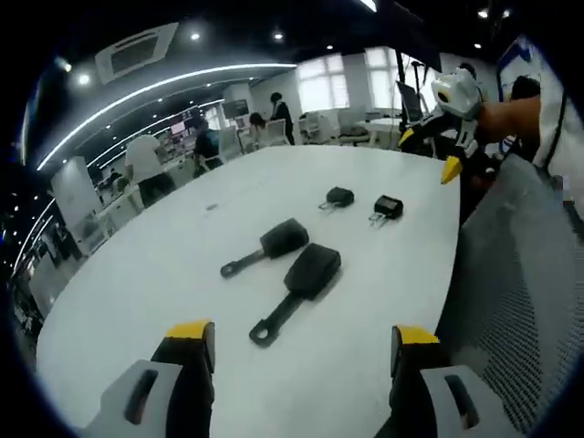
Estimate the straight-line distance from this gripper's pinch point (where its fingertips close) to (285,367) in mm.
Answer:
96

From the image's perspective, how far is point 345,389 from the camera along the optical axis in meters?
0.135

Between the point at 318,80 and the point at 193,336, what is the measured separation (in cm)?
481.2

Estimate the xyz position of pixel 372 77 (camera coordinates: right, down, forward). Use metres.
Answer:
(1.433, -3.075, 2.724)

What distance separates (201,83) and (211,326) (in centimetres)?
555.2

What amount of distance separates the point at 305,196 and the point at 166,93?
524.2 centimetres

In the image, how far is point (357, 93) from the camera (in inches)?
123.66

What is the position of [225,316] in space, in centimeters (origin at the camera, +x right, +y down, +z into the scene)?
(-9.7, 10.9, 22.0)

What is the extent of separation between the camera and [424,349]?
0.219ft

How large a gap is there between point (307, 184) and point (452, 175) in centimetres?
35.0

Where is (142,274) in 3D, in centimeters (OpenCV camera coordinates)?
(-34.6, 9.3, 31.2)

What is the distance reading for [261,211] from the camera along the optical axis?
418 millimetres

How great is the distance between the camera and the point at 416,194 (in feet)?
1.261

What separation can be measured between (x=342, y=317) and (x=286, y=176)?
0.458m

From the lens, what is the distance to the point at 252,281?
0.869 ft

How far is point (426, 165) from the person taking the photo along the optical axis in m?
0.520

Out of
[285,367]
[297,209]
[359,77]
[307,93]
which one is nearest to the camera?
[285,367]

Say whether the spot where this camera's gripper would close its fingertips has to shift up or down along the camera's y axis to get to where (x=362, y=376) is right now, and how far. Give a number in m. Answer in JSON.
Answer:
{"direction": "down", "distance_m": 0.082}

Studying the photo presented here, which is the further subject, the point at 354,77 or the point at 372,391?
the point at 354,77

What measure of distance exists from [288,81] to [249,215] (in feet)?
16.398

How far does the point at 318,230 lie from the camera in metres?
0.334

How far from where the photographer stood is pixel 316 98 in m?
3.676

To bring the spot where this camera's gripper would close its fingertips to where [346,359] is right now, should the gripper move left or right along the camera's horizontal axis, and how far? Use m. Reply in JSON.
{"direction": "right", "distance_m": 0.043}

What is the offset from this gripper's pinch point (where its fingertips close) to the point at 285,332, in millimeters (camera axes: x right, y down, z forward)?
(-21, 55, 81)

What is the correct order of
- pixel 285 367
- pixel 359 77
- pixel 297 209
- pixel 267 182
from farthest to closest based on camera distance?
pixel 359 77 → pixel 267 182 → pixel 297 209 → pixel 285 367

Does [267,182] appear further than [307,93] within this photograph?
No
